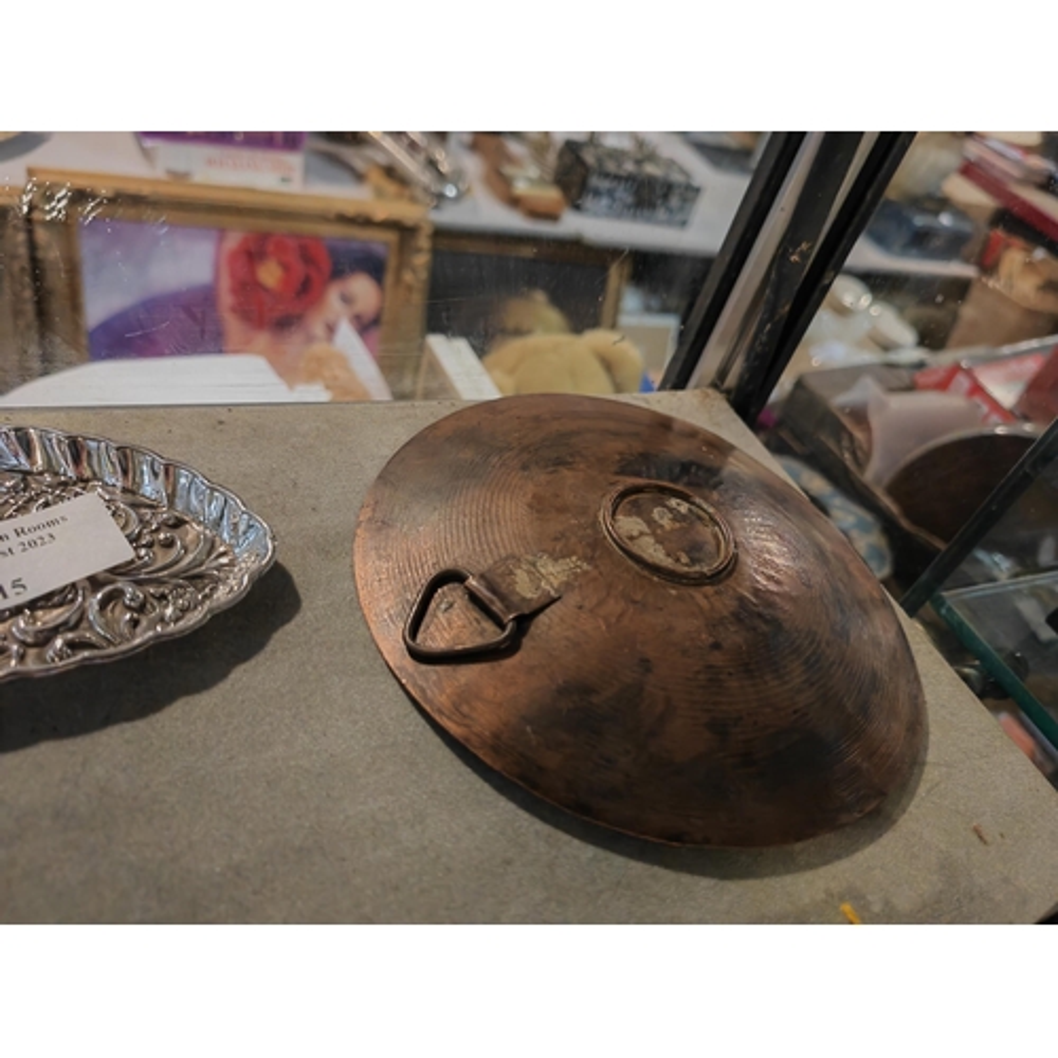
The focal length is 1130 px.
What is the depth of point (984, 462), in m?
1.117
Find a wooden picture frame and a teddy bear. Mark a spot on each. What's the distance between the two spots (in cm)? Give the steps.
Wooden picture frame: at (225, 221), depth: about 108.1 cm
Teddy bear: at (566, 365), depth: about 112.9 cm
Difference across the image: about 35.2 cm
Depth difference = 112.9 - 108.1 = 4.8 cm
Straight-line distance = sqrt(difference across the image^2 + depth difference^2) = sqrt(35.2^2 + 4.8^2) = 35.5 cm
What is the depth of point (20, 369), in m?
0.913
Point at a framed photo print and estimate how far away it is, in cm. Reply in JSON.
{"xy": [229, 278], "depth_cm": 105.5}
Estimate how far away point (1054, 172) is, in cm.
98.3
